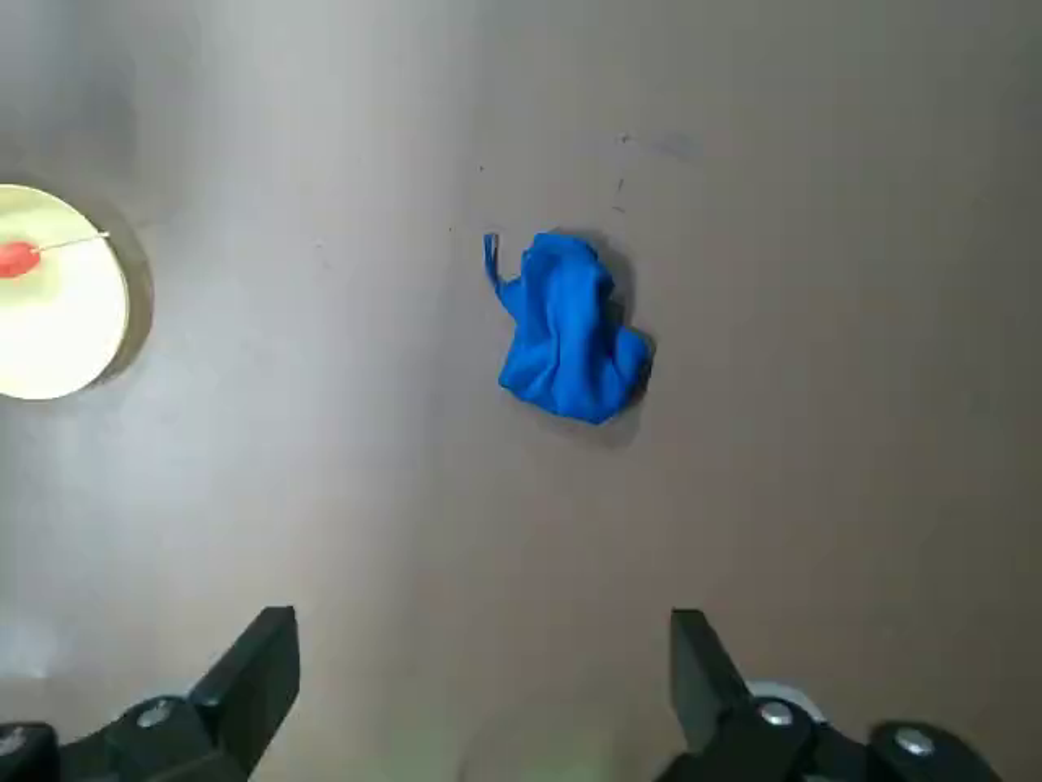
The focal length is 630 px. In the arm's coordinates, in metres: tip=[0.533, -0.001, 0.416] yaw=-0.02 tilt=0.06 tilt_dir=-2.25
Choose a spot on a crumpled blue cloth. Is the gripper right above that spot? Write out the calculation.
Crumpled blue cloth: at (570, 334)
Going straight down, the gripper lands at: (530, 384)
Offset right in the picture ≈ 0.033 m
Offset up in the picture ≈ 0.043 m
Picture right, in the arm's axes = (cos(yaw), sin(yaw)) = (cos(-0.02), sin(-0.02)) = (1.000, -0.020)
Picture up, in the arm's axes = (-sin(yaw), cos(yaw)) = (0.020, 1.000)
Move = offset right · picture right + offset up · picture up = 0.033 · (1.000, -0.020) + 0.043 · (0.020, 1.000) = (0.034, 0.042) m
New position = tip + move = (0.533, -0.001) + (0.034, 0.042) = (0.567, 0.041) m
Distance to move = √(0.034² + 0.042²) = 0.054 m
Lined up (within 0.02 m)? 0.054 ≥ 0.02, so no
